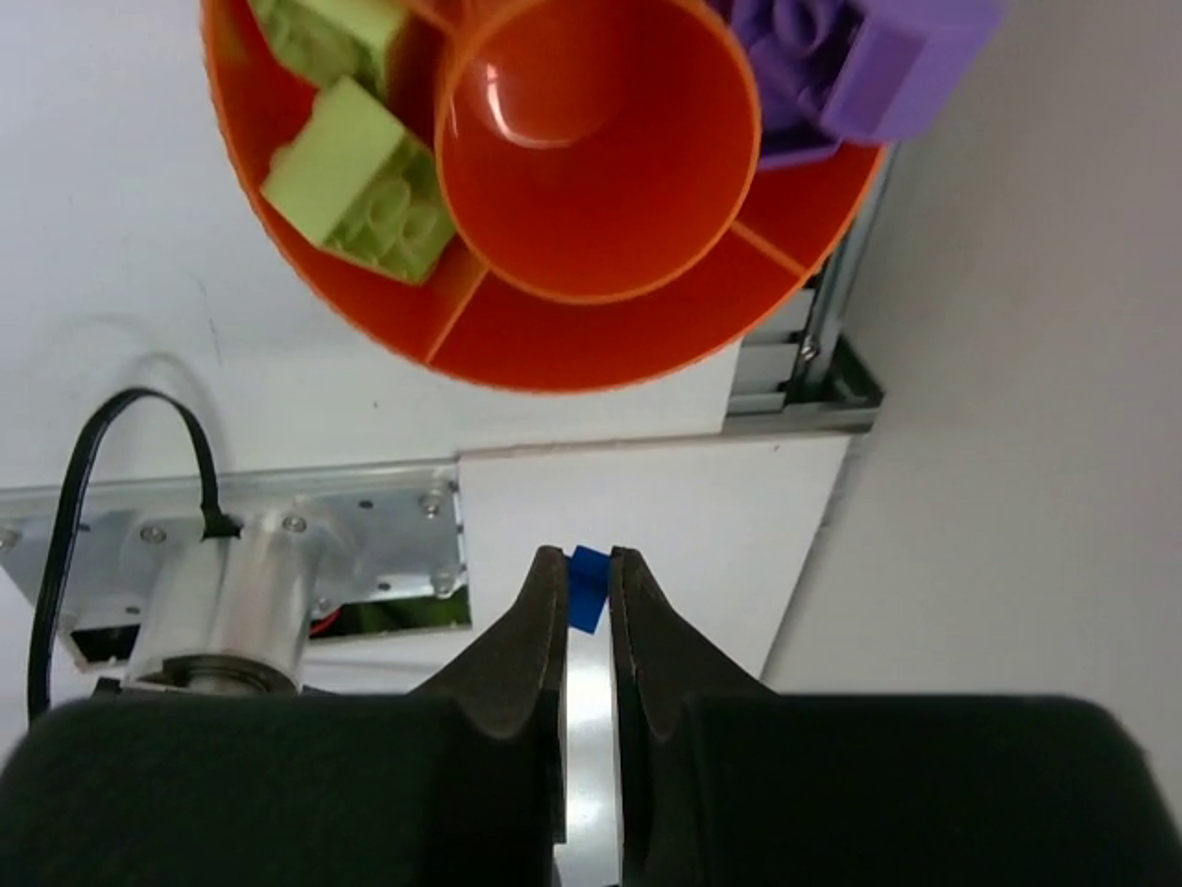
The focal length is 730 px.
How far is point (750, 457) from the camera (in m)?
0.36
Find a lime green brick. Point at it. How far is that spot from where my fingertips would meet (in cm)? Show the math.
Where the fingertips would meet: pixel (590, 558), depth ≈ 14.9 cm
Lime green brick: pixel (355, 183), depth ≈ 15.2 cm
Ahead = object depth − fingertip depth = 15.2 − 14.9 = 0.3 cm
Right of the fingertips ≈ -5.0 cm
Down from the fingertips ≈ -7.8 cm
Total distance = √(ahead² + right² + down²) = √(0.3² + (-5.0)² + (-7.8)²) = 9.3 cm
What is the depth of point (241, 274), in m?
0.26
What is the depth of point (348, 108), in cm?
15.0
